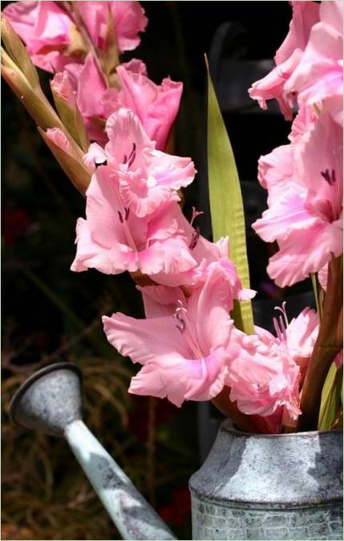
the flower bud at (x=67, y=158) camera depth: 1014 mm.
depth of the galvanized watering can: 1000 mm.
the pink gladiolus flower at (x=180, y=345) observed depth: 990 mm.
depth at the green leaf at (x=228, y=201): 1075 mm.
